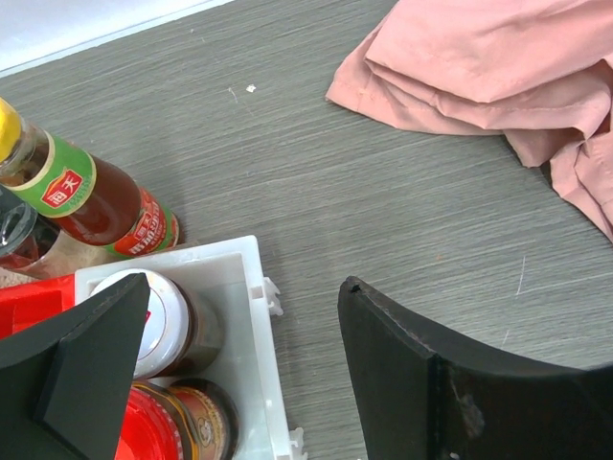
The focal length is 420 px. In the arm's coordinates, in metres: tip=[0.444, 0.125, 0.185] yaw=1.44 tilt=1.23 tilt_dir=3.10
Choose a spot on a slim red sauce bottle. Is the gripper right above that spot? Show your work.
Slim red sauce bottle: at (79, 191)
Going straight down, the gripper lands at: (296, 336)
Error right in the image ≈ -0.095 m
Error up in the image ≈ 0.062 m
Image right, in the arm's axes = (cos(yaw), sin(yaw)) = (cos(1.44), sin(1.44)) = (0.130, 0.991)
Image up, in the arm's axes = (-sin(yaw), cos(yaw)) = (-0.991, 0.130)
Move = error right * image right + error up * image up = -0.095 * (0.130, 0.991) + 0.062 * (-0.991, 0.130) = (-0.074, -0.086) m
Goal = tip + move = (0.444, 0.125) + (-0.074, -0.086) = (0.370, 0.039) m
Length of the move = sqrt((-0.074)^2 + (-0.086)^2) = 0.113 m
Lined up (within 0.02 m)? 0.113 >= 0.02, so no
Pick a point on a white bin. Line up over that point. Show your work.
White bin: at (215, 268)
Going straight down, the gripper lands at: (296, 336)
Error right in the image ≈ -0.043 m
Error up in the image ≈ 0.038 m
Image right, in the arm's axes = (cos(yaw), sin(yaw)) = (cos(1.44), sin(1.44)) = (0.130, 0.991)
Image up, in the arm's axes = (-sin(yaw), cos(yaw)) = (-0.991, 0.130)
Move = error right * image right + error up * image up = -0.043 * (0.130, 0.991) + 0.038 * (-0.991, 0.130) = (-0.043, -0.038) m
Goal = tip + move = (0.444, 0.125) + (-0.043, -0.038) = (0.401, 0.087) m
Length of the move = sqrt((-0.043)^2 + (-0.038)^2) = 0.057 m
Lined up to begin with (within 0.02 m)? 0.057 >= 0.02, so no
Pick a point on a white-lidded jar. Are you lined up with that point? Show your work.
White-lidded jar: at (183, 333)
Going straight down, the gripper lands at: (296, 336)
Error right in the image ≈ -0.051 m
Error up in the image ≈ -0.007 m
Image right, in the arm's axes = (cos(yaw), sin(yaw)) = (cos(1.44), sin(1.44)) = (0.130, 0.991)
Image up, in the arm's axes = (-sin(yaw), cos(yaw)) = (-0.991, 0.130)
Move = error right * image right + error up * image up = -0.051 * (0.130, 0.991) + (-0.007) * (-0.991, 0.130) = (0.000, -0.051) m
Goal = tip + move = (0.444, 0.125) + (0.000, -0.051) = (0.444, 0.074) m
Length of the move = sqrt(0.000^2 + (-0.051)^2) = 0.051 m
Lined up (within 0.02 m)? 0.051 >= 0.02, so no
